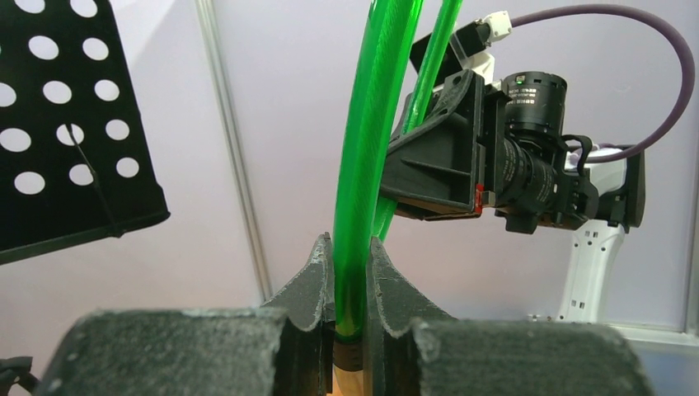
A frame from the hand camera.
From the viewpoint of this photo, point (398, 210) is 24.1 centimetres away.
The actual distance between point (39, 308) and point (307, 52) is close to 71.5 centimetres.
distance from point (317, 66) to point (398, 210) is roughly 69.8 centimetres
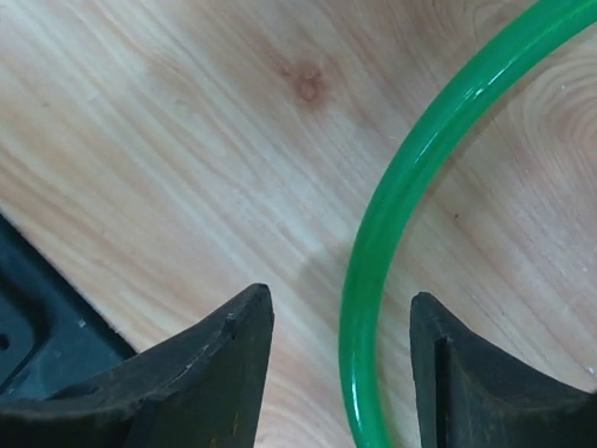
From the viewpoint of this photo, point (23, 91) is 18.8 centimetres away.
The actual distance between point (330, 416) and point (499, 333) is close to 6.6 centimetres.
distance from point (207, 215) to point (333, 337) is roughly 5.9 centimetres
